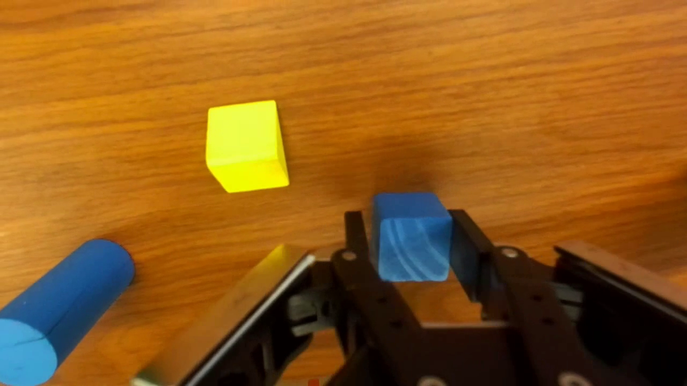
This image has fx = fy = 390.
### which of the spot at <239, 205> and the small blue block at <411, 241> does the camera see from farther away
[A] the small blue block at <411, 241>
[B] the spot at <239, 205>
[B] the spot at <239, 205>

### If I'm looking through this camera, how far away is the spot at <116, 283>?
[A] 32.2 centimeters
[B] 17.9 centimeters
[B] 17.9 centimeters

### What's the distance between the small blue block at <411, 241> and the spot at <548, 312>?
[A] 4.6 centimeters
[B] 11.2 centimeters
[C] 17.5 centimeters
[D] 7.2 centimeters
[D] 7.2 centimeters

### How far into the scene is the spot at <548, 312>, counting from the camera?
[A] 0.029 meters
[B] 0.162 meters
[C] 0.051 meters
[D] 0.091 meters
[D] 0.091 meters

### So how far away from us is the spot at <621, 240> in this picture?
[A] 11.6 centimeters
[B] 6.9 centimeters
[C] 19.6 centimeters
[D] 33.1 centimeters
[C] 19.6 centimeters

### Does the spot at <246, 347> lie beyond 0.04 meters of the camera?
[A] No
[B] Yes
[B] Yes

